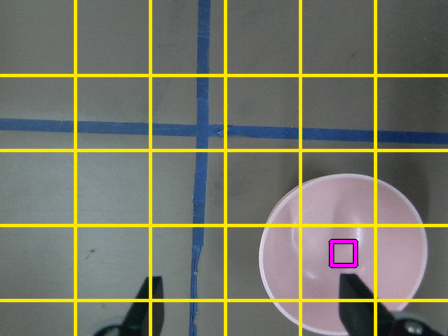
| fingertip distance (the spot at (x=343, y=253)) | 6.1 inches |
